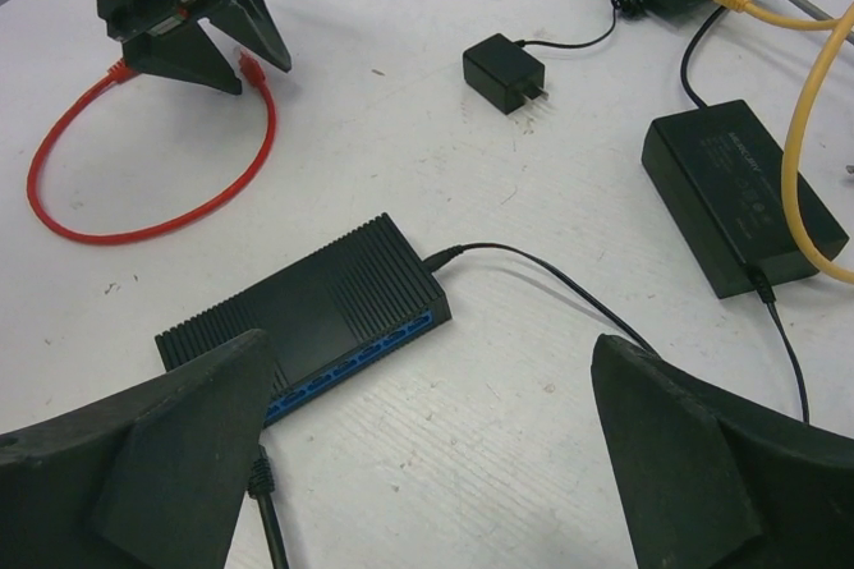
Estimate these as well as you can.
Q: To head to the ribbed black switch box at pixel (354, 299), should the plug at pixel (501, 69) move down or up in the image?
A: Down
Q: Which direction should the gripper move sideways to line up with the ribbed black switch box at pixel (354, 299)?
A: Left
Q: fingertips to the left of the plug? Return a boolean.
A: True
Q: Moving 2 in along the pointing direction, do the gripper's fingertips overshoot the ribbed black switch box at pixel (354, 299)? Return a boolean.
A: False
